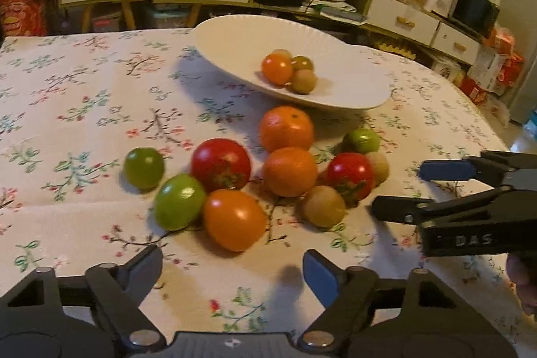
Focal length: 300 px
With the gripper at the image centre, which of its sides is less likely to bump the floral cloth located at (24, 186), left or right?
Right

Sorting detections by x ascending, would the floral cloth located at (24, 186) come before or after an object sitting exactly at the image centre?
Before

